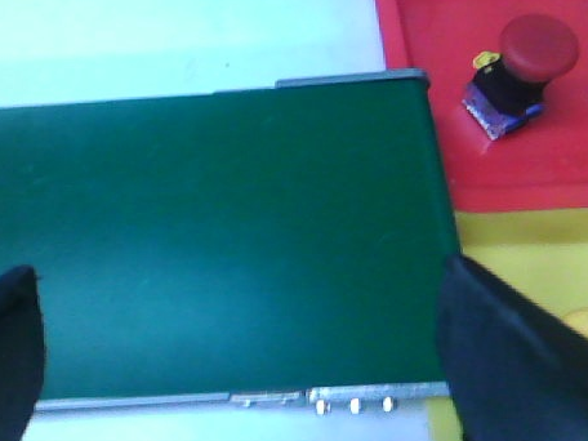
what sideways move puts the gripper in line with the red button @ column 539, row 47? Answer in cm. right by 14.7 cm
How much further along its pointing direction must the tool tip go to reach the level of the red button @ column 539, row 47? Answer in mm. around 218 mm
